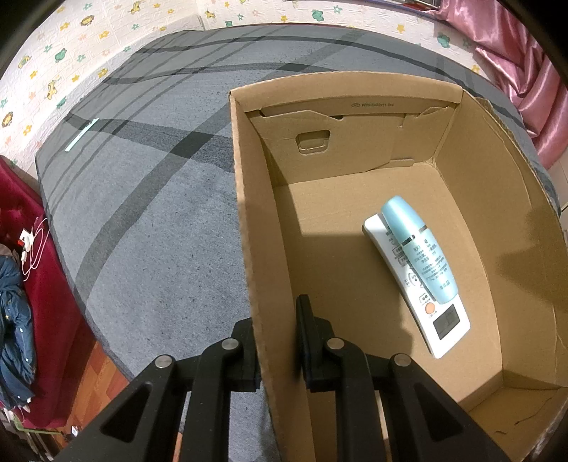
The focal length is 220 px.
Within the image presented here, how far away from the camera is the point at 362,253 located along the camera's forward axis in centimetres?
18.3

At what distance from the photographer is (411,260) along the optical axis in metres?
0.14

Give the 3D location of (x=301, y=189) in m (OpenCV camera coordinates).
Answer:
(0.021, -0.056, 0.216)

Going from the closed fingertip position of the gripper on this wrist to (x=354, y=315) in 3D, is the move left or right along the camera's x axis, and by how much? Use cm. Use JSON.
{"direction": "right", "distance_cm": 6.0}

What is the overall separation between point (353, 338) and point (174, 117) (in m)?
0.45

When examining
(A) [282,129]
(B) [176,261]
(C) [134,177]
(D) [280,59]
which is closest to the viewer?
(A) [282,129]

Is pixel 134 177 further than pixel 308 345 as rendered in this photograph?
Yes

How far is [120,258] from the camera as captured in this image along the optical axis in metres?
0.21

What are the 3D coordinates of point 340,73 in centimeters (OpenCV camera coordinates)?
(4.2, -12.1, 11.6)

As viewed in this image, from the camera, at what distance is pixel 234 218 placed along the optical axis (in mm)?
215

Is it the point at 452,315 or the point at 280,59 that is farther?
the point at 280,59

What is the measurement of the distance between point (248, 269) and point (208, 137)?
284mm

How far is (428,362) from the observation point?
0.14 m

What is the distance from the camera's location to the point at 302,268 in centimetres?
18.5

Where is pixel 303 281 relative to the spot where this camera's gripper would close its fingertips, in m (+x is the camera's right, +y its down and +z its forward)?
(0.019, -0.004, 0.050)

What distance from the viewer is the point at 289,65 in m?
0.38

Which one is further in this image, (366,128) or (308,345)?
(366,128)

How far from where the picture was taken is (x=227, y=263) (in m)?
0.20

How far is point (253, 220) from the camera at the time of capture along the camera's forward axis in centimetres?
9.0

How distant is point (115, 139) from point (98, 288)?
35.7cm

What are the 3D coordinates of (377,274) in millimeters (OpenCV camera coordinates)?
(83, 25, 174)

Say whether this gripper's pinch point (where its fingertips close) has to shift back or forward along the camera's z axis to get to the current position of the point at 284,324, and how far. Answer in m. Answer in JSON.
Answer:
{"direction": "back", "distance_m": 0.042}

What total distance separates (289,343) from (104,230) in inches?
11.71

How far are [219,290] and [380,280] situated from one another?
0.458 feet

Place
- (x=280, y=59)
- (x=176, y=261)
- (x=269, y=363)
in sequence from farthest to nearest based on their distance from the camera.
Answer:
(x=280, y=59)
(x=176, y=261)
(x=269, y=363)

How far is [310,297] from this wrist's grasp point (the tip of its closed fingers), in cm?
5.1

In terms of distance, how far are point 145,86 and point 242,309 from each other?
0.79m
